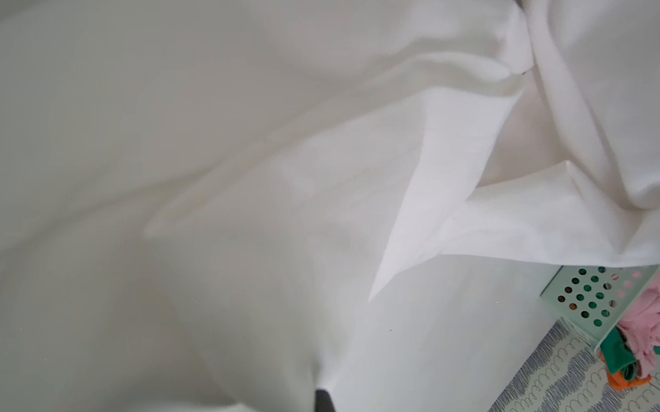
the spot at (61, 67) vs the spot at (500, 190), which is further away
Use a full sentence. Looking at the spot at (61, 67) and the spot at (500, 190), the one further back is the spot at (500, 190).
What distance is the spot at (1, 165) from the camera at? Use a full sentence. Seen from the camera, the spot at (1, 165) lies at a depth of 0.096 m.
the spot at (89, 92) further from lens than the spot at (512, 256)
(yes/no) no
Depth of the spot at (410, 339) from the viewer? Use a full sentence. The spot at (410, 339) appears at a camera distance of 0.319 m.
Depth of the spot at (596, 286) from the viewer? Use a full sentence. From where the picture was taken, the spot at (596, 286) is about 0.492 m away.
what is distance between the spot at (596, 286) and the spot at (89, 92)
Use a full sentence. A straight line from the spot at (596, 286) to the spot at (89, 92) would be 0.584 m long.
